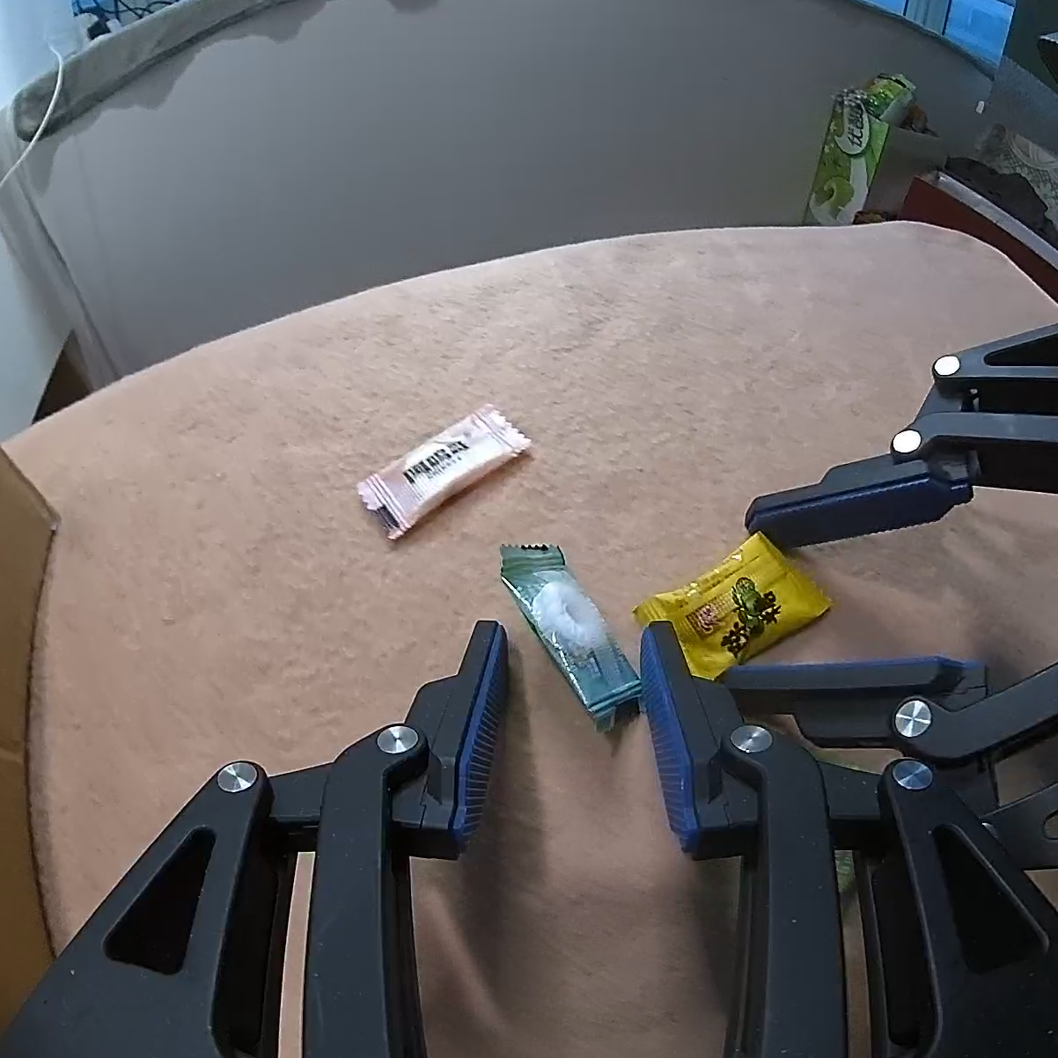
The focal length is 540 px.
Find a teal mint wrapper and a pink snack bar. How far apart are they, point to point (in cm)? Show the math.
Teal mint wrapper: pixel (572, 632), depth ≈ 11.8 cm
Pink snack bar: pixel (444, 469), depth ≈ 15.0 cm
Difference across the image ≈ 5.3 cm
Depth difference = 15.0 − 11.8 = 3.2 cm
Straight-line distance = √(difference across the image² + depth difference²) = √(5.3² + 3.2²) = 6.2 cm
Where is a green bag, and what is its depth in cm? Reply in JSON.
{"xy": [854, 148], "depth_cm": 61.8}
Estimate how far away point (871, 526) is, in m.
0.122
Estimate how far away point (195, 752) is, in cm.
10.2
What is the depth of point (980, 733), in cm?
6.5
